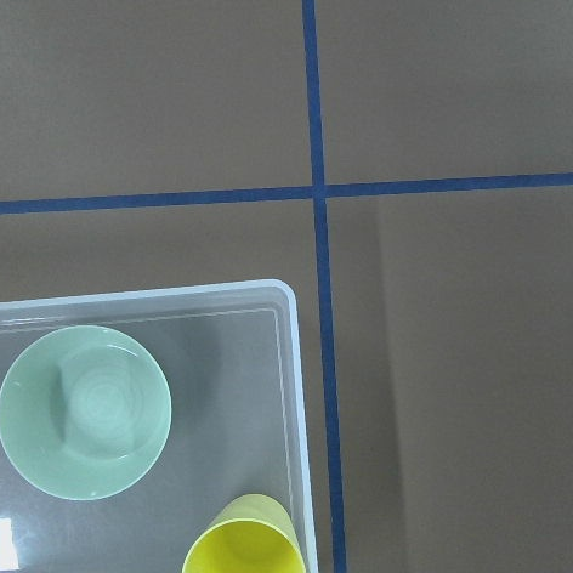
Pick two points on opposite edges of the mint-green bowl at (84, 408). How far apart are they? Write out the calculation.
Physical span ≈ 12.4 cm
Edge pixels: (83, 325), (83, 499)
Span in the image = 499 - 325 = 174 px
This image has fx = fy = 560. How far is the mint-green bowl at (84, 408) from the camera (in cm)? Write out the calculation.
Distance = focal length × physical span / span in the image = 560 × 12.4 / 174 = 39.9 cm
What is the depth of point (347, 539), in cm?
42.8
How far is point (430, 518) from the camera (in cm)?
42.9
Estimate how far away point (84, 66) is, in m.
0.446
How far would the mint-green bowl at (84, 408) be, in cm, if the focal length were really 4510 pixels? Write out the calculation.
Distance = focal length × physical span / span in the image = 4510 × 12.4 / 174 = 321.4 cm
